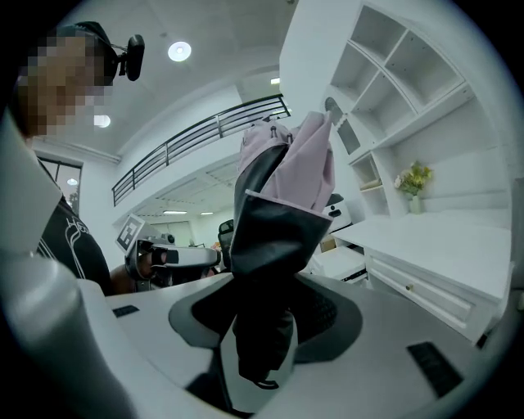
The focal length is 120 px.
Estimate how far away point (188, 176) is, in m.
2.460
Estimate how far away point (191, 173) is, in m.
2.365
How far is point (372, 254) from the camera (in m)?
0.478
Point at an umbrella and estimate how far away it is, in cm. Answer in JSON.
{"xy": [278, 204], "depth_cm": 7.7}
